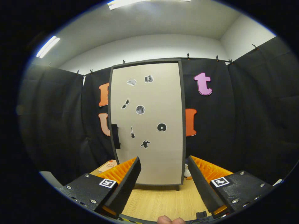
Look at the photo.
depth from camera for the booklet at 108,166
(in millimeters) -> Looks like 679 millimeters.
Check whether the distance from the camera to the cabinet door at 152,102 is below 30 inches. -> yes
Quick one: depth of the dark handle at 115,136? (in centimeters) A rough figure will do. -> Its depth is about 46 centimeters.
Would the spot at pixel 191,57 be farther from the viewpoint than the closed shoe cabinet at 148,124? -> yes
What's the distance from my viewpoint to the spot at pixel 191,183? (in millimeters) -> It's about 511 millimeters away.
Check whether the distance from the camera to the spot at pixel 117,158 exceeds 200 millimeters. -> yes
